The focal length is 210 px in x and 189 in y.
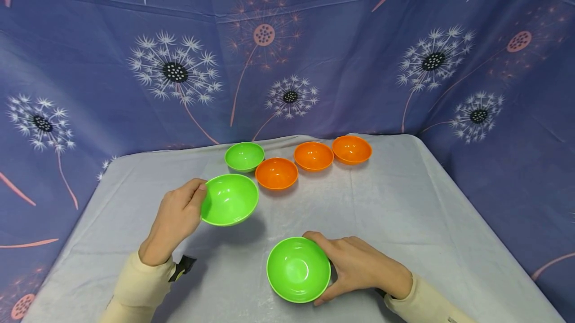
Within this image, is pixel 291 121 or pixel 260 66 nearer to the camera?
pixel 260 66

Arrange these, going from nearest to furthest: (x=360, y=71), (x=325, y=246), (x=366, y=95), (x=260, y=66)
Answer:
(x=325, y=246), (x=260, y=66), (x=360, y=71), (x=366, y=95)

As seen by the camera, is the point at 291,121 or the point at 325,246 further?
the point at 291,121

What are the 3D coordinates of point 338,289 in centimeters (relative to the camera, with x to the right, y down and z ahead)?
(9.2, 23.0, 33.9)

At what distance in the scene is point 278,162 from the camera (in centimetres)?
58.3

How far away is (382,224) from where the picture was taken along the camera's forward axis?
1.680ft

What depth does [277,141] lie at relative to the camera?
68.0 centimetres

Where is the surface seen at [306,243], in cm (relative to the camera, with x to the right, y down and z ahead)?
(4.6, 17.3, 39.8)

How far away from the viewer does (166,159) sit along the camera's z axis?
0.653 m

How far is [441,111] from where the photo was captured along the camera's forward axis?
2.192 feet

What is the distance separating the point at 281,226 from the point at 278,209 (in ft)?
0.158

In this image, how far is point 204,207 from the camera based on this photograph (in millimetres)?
400

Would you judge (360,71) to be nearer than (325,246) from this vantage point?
No

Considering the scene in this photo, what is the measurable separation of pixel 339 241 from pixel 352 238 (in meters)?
0.037

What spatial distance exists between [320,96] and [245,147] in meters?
0.264

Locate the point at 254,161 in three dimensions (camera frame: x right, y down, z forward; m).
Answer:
(-0.083, 0.000, 0.625)

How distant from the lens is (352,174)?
61.4cm

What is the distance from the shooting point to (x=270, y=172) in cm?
57.6

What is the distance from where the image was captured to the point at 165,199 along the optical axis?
0.344 metres

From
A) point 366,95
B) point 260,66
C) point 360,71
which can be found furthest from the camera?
point 366,95

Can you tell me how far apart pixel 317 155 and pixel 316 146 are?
32mm

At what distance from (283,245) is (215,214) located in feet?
0.479

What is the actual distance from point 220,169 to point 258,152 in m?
0.124
